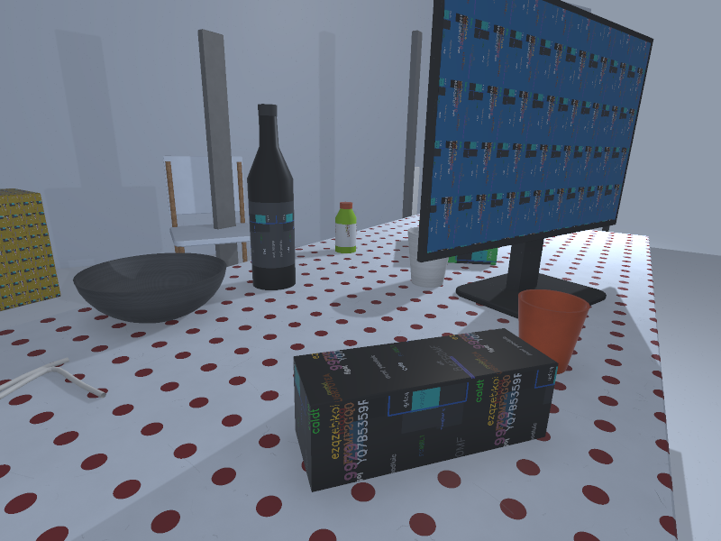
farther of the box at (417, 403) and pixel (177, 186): pixel (177, 186)
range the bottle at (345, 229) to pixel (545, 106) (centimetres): 48.3
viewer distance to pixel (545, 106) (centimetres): 59.8
